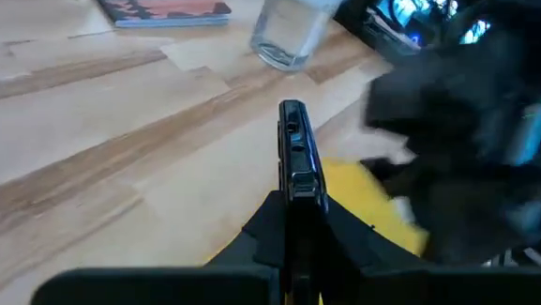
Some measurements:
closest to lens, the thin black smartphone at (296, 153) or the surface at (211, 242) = thin black smartphone at (296, 153)
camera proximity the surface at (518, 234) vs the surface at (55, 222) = surface at (518, 234)
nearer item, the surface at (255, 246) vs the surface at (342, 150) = surface at (255, 246)
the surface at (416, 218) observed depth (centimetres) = 18.9
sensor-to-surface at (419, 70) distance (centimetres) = 17.0
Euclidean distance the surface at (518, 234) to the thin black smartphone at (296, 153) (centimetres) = 15.1
